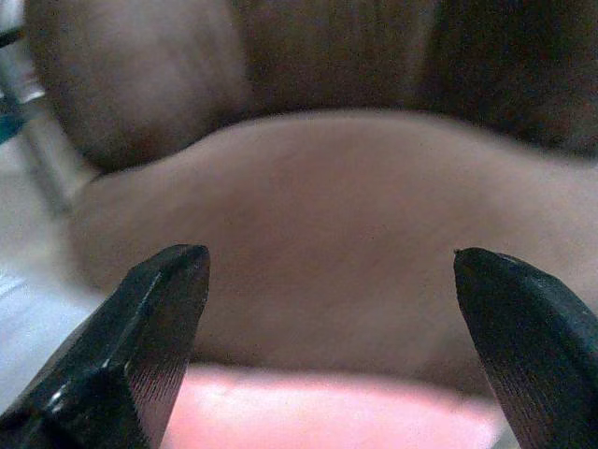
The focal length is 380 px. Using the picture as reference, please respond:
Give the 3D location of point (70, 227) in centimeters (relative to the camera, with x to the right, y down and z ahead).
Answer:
(-29.3, 0.2, 47.3)

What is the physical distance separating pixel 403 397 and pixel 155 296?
287mm

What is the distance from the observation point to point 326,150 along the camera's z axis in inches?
19.31

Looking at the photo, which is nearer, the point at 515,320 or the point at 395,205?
the point at 515,320

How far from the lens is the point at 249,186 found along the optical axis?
0.43m

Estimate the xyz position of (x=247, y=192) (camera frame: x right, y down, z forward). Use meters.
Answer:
(-0.063, -0.037, 0.422)

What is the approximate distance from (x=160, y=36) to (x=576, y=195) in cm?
57.5

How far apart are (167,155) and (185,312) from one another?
525 mm

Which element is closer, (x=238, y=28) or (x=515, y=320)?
(x=515, y=320)

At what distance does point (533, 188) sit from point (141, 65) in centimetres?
52.2

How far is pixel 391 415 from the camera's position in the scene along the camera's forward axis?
0.29 m

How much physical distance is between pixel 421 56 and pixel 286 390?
0.57 metres

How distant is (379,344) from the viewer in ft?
1.03

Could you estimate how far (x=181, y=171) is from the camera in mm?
489

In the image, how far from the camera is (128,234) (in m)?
0.41

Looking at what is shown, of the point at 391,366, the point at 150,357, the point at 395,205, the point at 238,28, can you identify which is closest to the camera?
the point at 150,357

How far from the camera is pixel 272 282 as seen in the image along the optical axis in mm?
340

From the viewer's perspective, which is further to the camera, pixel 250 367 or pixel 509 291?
pixel 250 367

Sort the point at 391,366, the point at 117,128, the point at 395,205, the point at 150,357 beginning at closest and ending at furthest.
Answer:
the point at 150,357 → the point at 391,366 → the point at 395,205 → the point at 117,128

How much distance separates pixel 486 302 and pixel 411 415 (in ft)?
0.81

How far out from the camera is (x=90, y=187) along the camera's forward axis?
1.732 feet

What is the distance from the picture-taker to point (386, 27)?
0.63m

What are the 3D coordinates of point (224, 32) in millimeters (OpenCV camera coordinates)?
(-127, -312, 606)
